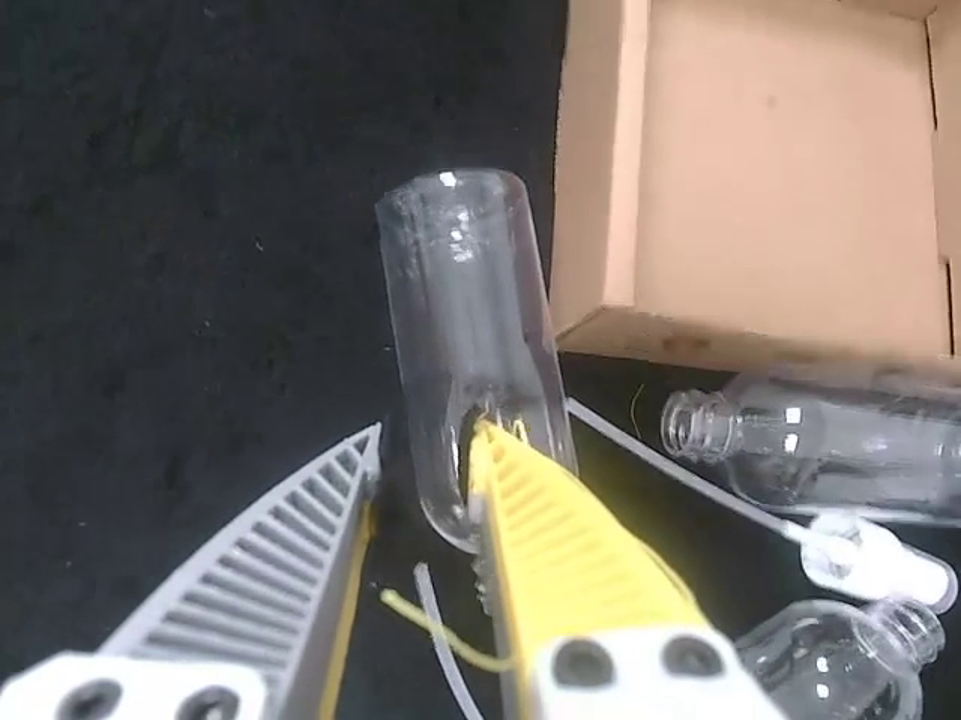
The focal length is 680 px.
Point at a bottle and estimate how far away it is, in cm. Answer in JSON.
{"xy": [799, 443], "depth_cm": 18.2}
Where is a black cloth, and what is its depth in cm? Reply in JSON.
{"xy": [201, 150], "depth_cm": 20.4}
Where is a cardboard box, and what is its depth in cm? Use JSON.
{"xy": [759, 150], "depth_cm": 24.1}
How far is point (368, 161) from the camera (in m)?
0.21
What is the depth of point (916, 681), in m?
0.18
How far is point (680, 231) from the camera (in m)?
0.23
